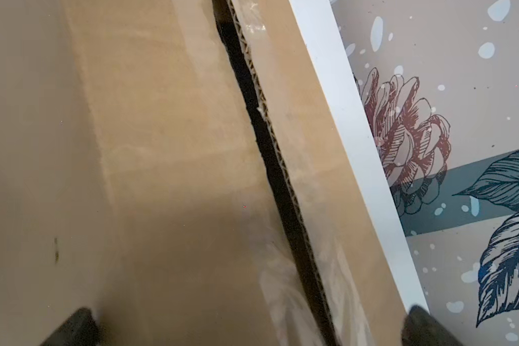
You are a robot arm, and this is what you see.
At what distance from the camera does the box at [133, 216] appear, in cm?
Roughly 8.8cm.

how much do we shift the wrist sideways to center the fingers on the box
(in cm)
2.9cm left.

